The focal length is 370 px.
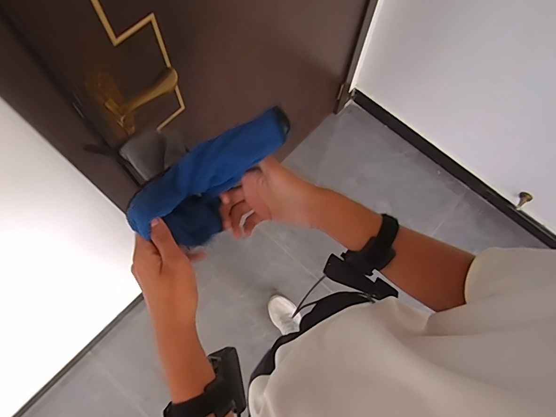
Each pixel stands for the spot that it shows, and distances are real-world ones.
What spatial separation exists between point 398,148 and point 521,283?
5.558 ft

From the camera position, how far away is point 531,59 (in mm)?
1009

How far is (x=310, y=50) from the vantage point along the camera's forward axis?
4.973ft

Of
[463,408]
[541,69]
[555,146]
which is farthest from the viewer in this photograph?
[555,146]

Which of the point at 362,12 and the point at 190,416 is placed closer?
the point at 190,416

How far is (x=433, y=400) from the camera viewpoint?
0.25 metres

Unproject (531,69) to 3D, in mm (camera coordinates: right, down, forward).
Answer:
(711, -388, 1044)

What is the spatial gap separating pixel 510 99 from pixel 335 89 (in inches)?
31.27

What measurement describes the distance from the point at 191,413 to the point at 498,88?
1.31 meters

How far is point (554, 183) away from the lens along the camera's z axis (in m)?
1.44

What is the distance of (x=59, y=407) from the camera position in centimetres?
137.9

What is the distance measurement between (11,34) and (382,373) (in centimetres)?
56.1

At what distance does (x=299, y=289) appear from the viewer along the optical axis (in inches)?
67.22

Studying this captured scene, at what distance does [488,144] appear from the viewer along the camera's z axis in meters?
1.55

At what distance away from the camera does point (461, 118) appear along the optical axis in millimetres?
1548

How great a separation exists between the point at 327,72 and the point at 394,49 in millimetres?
300

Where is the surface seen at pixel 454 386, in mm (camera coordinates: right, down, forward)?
(117, 118, 248)

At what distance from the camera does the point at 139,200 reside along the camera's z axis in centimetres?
40.0

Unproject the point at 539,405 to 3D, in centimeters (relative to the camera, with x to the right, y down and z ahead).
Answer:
(14.4, 10.9, 20.5)

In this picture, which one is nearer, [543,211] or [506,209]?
[543,211]

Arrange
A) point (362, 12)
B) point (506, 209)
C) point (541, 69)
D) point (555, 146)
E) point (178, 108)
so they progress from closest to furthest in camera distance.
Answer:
point (178, 108), point (541, 69), point (555, 146), point (362, 12), point (506, 209)

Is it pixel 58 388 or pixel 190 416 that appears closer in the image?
pixel 190 416

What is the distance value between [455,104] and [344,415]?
145.9 centimetres
